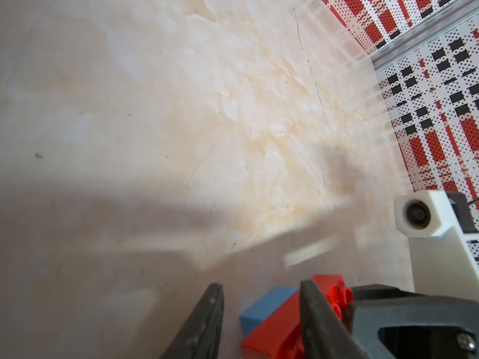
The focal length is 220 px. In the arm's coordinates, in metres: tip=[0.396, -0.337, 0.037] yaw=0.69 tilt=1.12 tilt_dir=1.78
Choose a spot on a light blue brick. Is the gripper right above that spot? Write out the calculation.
Light blue brick: at (268, 306)
Going straight down, the gripper lands at: (222, 291)
Gap right in the picture ≈ 0.024 m
Gap up in the picture ≈ -0.007 m
Picture right, in the arm's axes = (cos(yaw), sin(yaw)) = (cos(0.69), sin(0.69)) = (0.771, 0.637)
Picture up, in the arm's axes = (-sin(yaw), cos(yaw)) = (-0.637, 0.771)
Move = gap right * picture right + gap up * picture up = 0.024 * (0.771, 0.637) + (-0.007) * (-0.637, 0.771) = (0.023, 0.010) m
New position = tip + move = (0.396, -0.337) + (0.023, 0.010) = (0.419, -0.327) m
Length of the move = sqrt(0.023^2 + 0.010^2) = 0.025 m
Lined up (within 0.02 m)? 0.025 >= 0.02, so no
